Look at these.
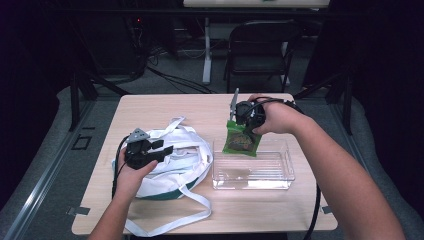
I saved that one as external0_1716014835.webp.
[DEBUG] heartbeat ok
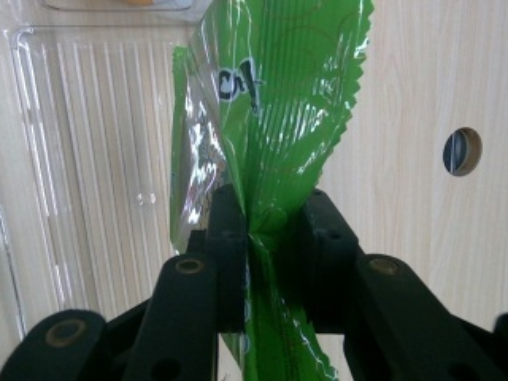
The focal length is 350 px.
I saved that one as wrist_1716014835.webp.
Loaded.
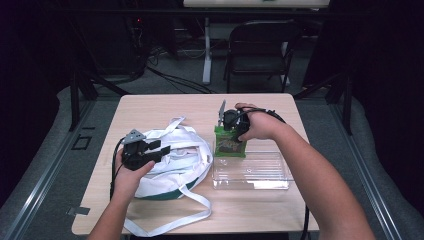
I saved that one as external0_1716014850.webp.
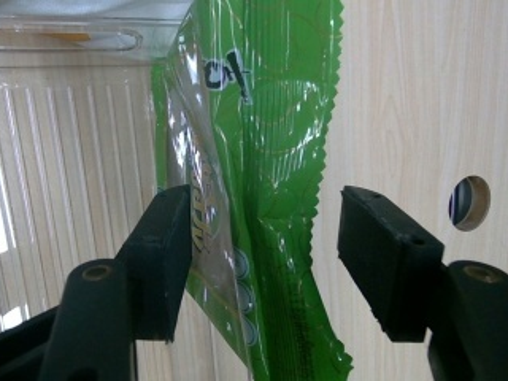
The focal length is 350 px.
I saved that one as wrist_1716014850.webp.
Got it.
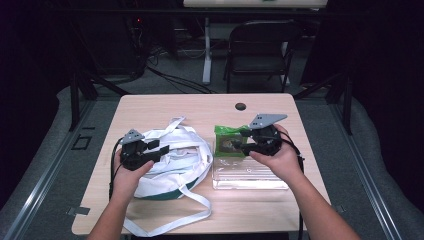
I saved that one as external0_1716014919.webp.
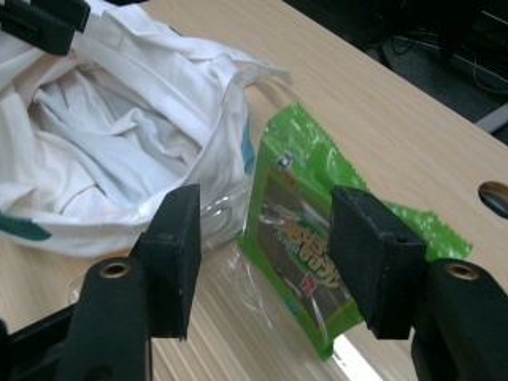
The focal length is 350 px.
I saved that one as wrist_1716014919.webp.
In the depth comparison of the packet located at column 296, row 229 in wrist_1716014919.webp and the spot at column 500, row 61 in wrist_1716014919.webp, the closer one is the packet located at column 296, row 229 in wrist_1716014919.webp.
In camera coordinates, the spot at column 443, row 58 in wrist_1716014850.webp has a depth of 11 inches.
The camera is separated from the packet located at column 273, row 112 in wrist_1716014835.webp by 3 inches.
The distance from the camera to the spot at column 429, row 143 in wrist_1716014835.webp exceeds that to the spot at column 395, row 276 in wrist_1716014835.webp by 11 inches.
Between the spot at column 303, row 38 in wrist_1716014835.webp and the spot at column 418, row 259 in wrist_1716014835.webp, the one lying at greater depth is the spot at column 418, row 259 in wrist_1716014835.webp.
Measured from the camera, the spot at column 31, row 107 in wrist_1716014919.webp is 14 inches away.
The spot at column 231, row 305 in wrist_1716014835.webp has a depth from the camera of 3 inches.
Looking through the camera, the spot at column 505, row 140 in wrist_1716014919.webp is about 54 inches away.
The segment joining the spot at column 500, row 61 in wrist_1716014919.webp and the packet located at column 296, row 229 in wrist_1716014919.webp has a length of 77 inches.
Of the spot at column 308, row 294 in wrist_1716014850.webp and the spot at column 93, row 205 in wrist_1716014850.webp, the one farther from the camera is the spot at column 93, row 205 in wrist_1716014850.webp.
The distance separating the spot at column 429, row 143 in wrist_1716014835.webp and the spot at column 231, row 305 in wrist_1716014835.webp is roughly 13 inches.
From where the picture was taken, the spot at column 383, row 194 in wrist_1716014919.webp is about 14 inches away.
